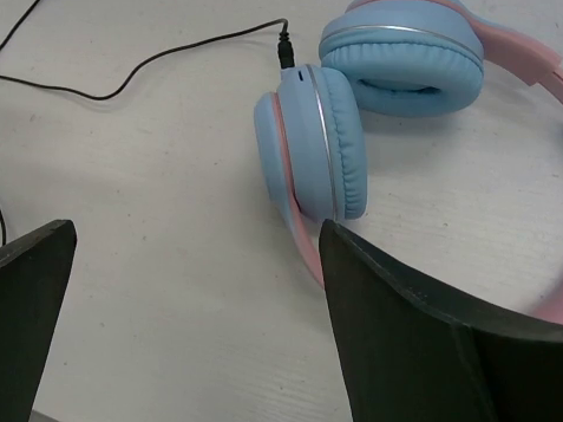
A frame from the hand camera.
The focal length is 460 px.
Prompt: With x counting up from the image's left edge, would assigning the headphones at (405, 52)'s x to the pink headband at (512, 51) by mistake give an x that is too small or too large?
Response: Too small.

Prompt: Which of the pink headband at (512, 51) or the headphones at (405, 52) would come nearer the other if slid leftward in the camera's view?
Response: The pink headband.

